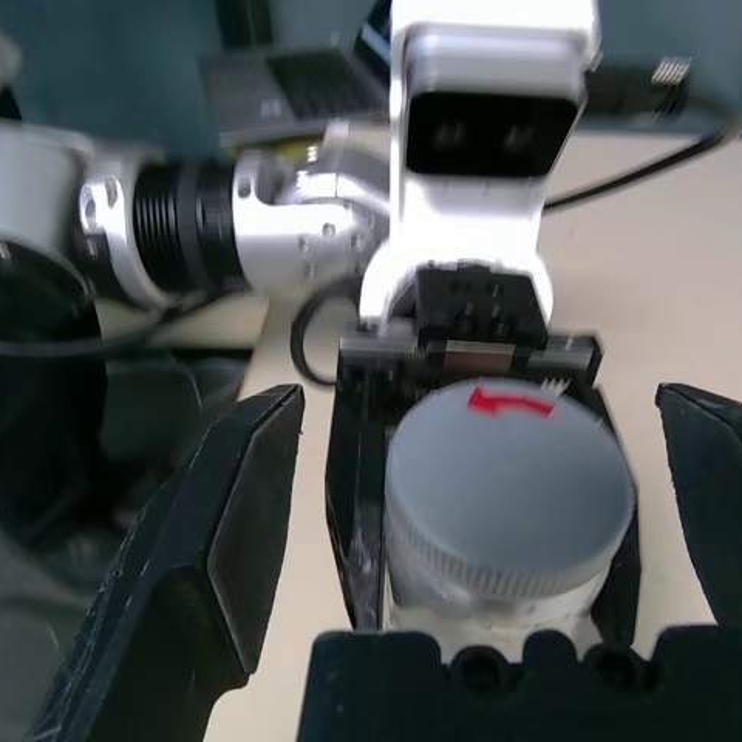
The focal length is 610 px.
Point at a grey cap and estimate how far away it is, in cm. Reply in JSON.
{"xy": [509, 486], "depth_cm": 12.2}
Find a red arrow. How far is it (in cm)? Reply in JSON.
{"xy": [484, 402], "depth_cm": 13.9}
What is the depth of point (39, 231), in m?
0.24
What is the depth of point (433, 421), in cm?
13.4
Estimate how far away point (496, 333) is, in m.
0.17
